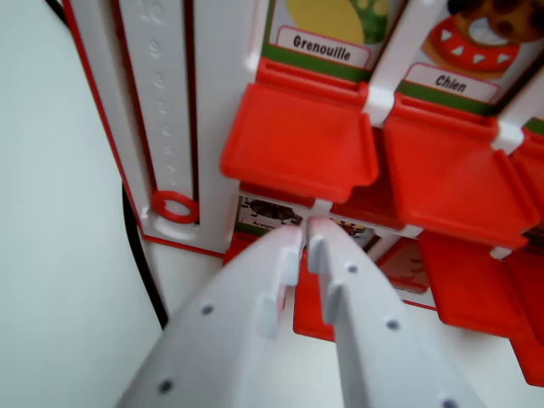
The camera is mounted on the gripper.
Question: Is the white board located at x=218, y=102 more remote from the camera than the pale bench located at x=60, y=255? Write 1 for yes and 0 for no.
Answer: 0

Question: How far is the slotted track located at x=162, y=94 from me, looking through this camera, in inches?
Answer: 3.0 in

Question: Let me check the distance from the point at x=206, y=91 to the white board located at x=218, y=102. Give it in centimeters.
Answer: 0.4 cm

